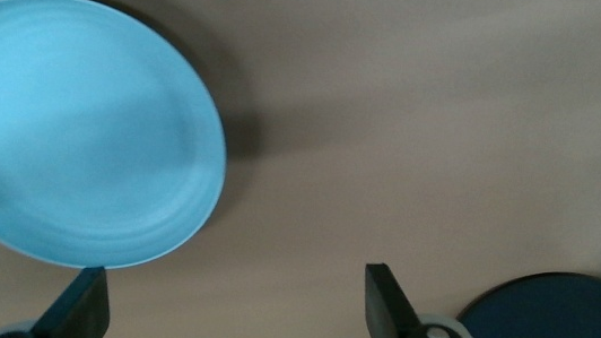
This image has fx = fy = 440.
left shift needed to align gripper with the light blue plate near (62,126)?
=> Yes
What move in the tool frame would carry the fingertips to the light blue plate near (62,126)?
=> 126 millimetres to the left / 34 millimetres up / 137 millimetres forward
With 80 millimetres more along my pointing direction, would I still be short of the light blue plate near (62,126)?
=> Yes
